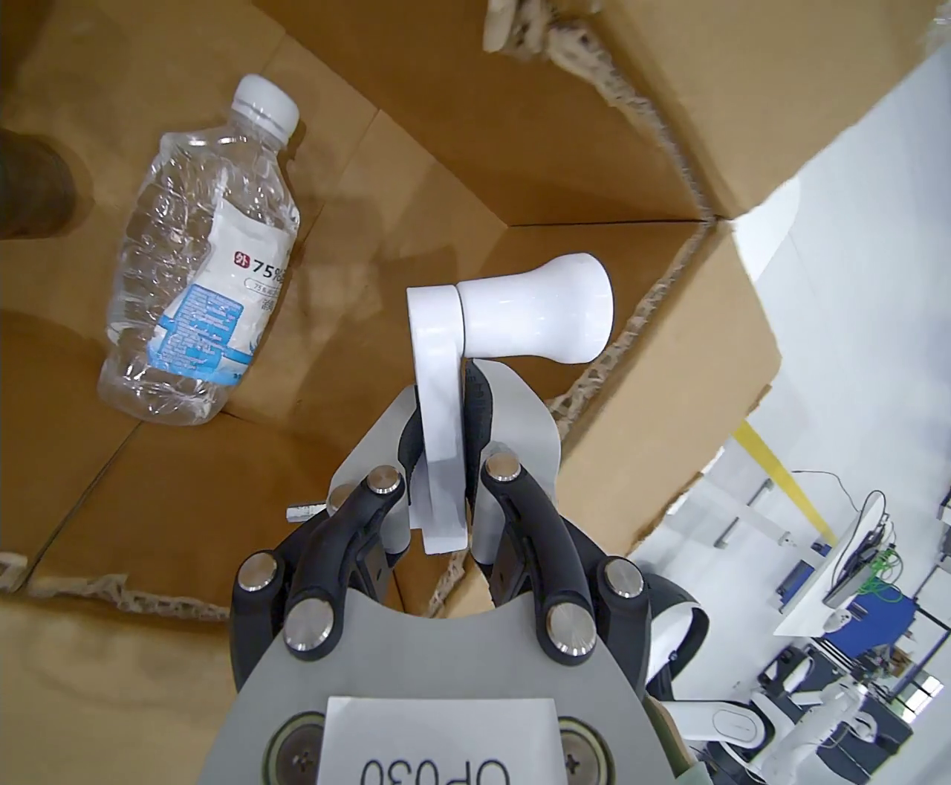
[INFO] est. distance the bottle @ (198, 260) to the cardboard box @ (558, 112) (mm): 180
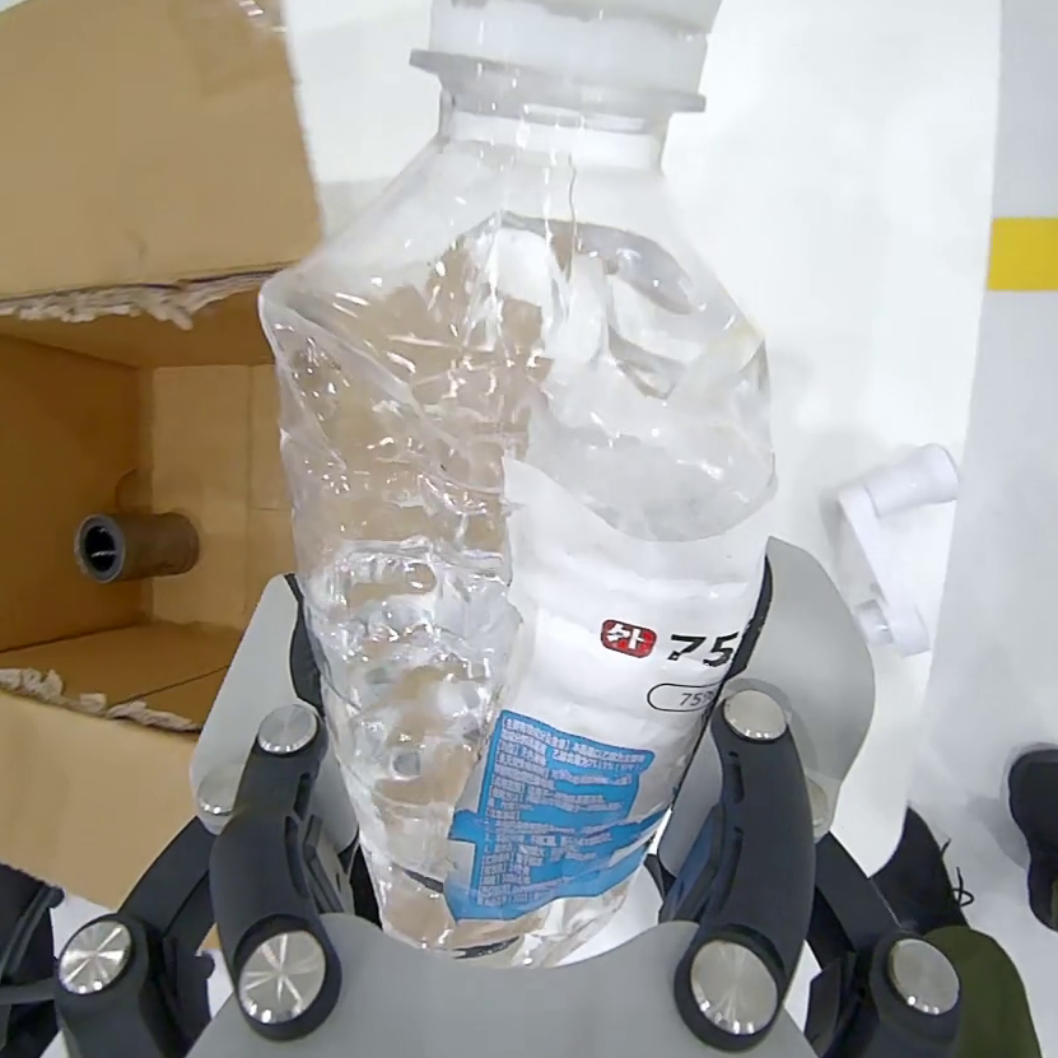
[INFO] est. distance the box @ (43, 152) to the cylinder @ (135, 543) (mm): 249
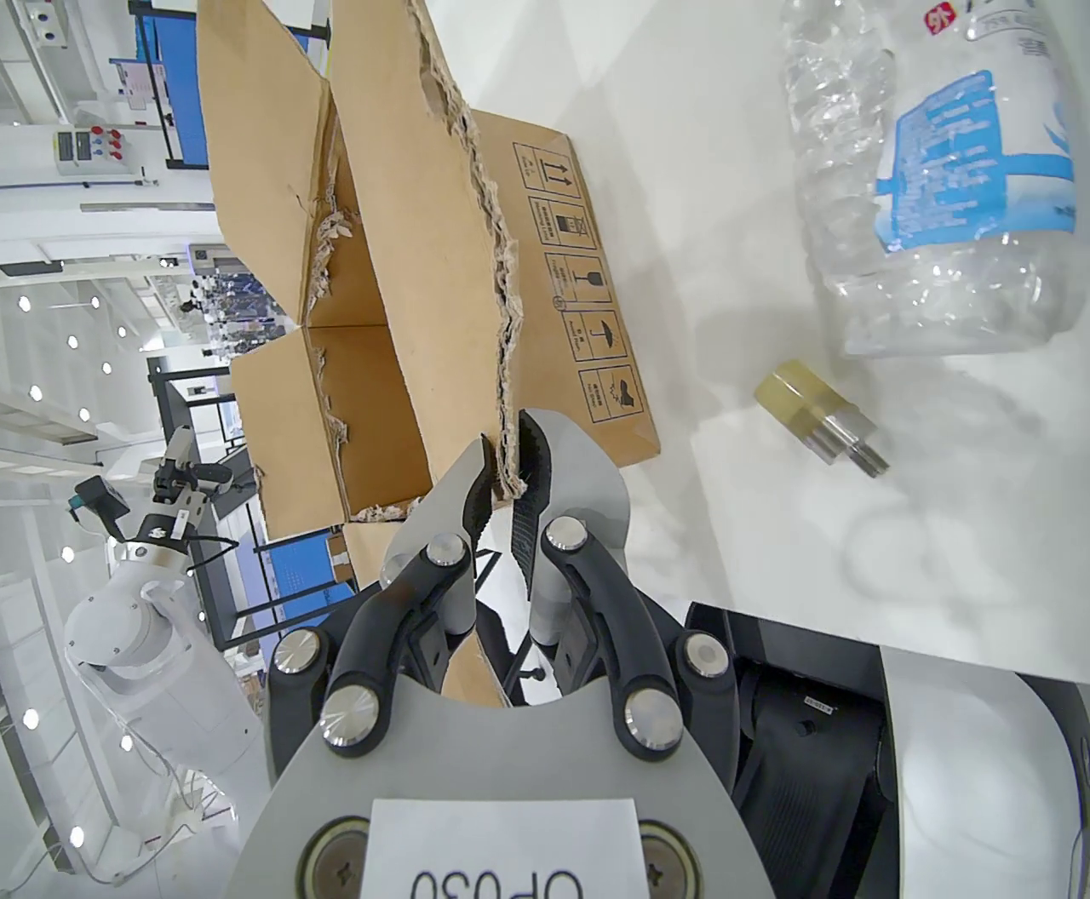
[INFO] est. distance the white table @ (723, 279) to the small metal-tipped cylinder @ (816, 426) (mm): 92
